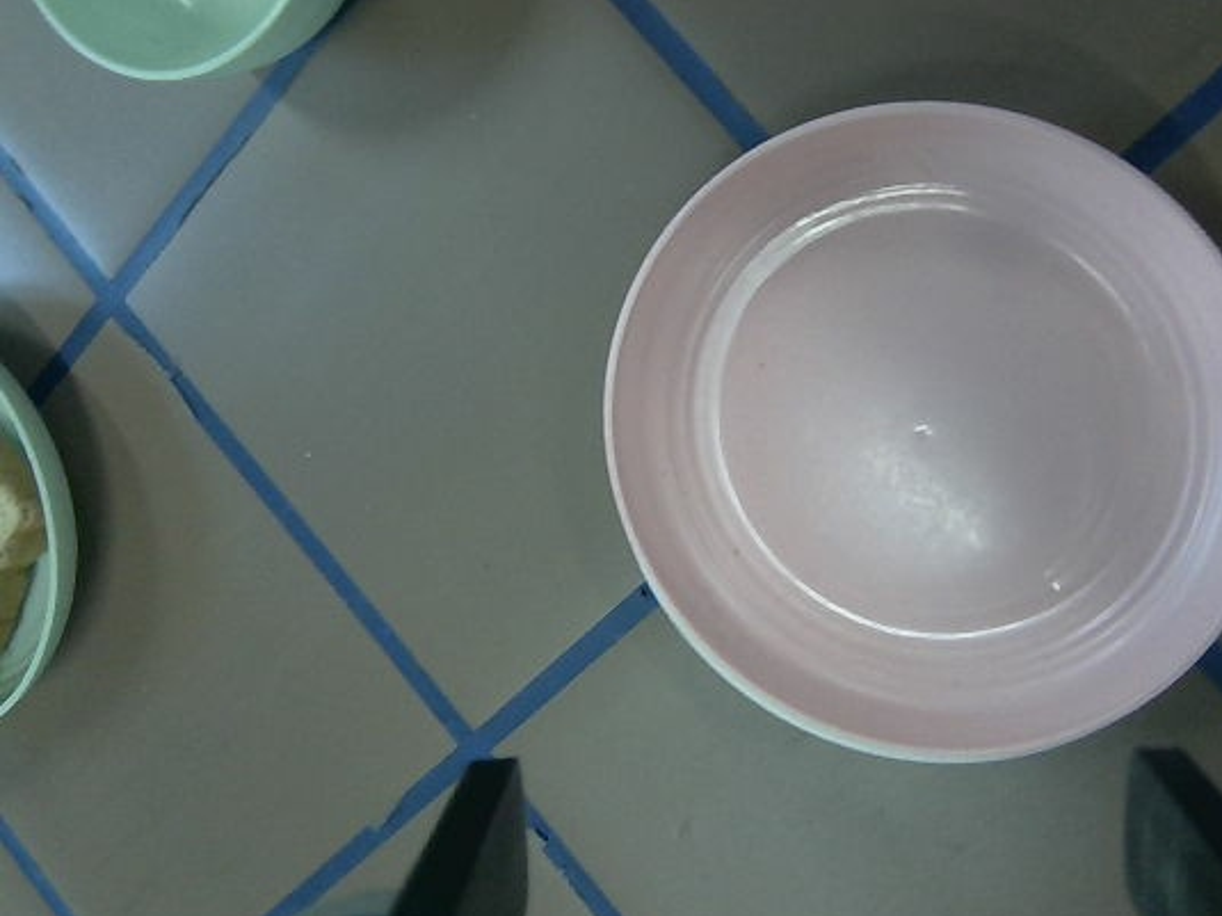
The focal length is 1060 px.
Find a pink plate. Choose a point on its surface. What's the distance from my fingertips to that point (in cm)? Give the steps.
Where the fingertips would meet: at (819, 783), depth ≈ 16.0 cm
Pink plate: at (946, 435), depth ≈ 34.3 cm
Ahead = object depth - fingertip depth = 34.3 - 16.0 = 18.3 cm
Right of the fingertips ≈ 5.5 cm
Down from the fingertips ≈ -4.7 cm
Distance = √(ahead² + right² + down²) = √(18.3² + 5.5² + (-4.7)²) = 19.7 cm
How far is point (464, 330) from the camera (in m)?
0.396
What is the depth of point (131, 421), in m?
0.448
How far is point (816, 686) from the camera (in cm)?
35.1
